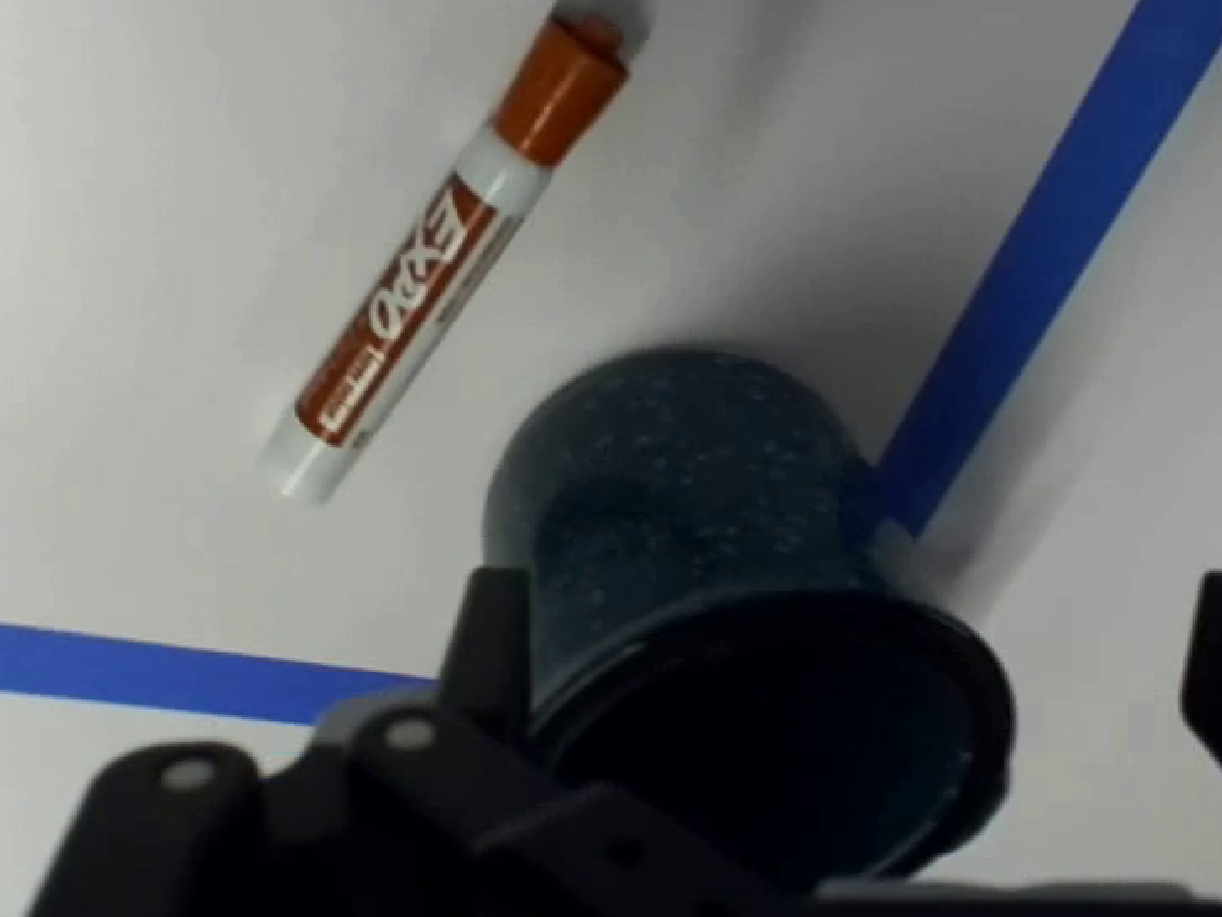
What length does the marker have?
A. 12.5 cm B. 18.1 cm C. 8.6 cm
Answer:
A
Let's figure out how wide the marker is. Report lengths in cm.
Answer:
1.8 cm
Measure the straight-line distance from the mug @ (700, 489) to the marker @ (412, 277).
A. 7.3 cm B. 3.7 cm C. 1.9 cm D. 1.0 cm
Answer:
A
